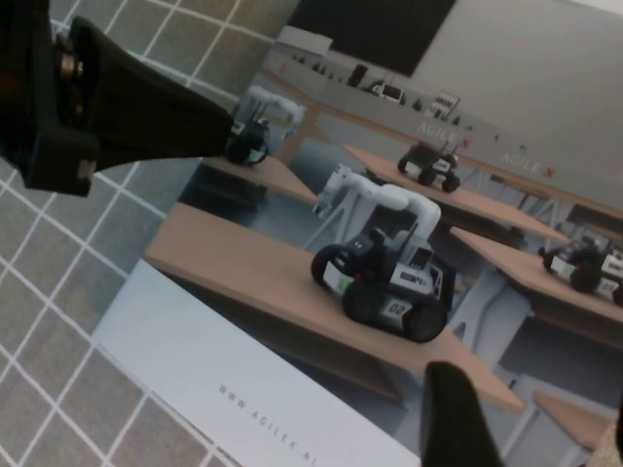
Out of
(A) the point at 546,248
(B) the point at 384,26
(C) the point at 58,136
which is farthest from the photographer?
(B) the point at 384,26

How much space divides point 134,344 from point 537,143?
210mm

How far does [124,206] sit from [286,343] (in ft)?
0.477

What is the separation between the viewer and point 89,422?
1.006 feet

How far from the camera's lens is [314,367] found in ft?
0.820

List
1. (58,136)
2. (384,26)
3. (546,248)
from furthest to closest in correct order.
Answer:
(384,26), (546,248), (58,136)

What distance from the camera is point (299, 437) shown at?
0.246 metres

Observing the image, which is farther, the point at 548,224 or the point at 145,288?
the point at 145,288

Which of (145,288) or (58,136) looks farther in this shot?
(145,288)

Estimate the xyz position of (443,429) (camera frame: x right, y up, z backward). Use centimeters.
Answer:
(2.0, -2.8, -9.0)

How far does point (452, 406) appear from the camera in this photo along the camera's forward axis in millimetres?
96

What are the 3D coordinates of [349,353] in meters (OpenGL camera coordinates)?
(0.017, -0.045, -0.245)

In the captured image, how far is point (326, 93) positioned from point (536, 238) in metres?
0.125

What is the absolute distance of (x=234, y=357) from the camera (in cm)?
27.0

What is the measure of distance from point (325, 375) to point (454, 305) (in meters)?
0.060

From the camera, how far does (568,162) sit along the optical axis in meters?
0.232

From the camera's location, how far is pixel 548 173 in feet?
0.767

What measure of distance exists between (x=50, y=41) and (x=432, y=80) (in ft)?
0.518

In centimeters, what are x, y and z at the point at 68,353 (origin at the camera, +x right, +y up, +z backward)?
(-13.2, -5.9, -32.7)

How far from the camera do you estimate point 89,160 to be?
181mm

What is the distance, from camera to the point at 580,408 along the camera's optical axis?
20.6cm

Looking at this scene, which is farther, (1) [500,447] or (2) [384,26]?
(2) [384,26]

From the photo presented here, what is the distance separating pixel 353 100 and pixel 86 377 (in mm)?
201
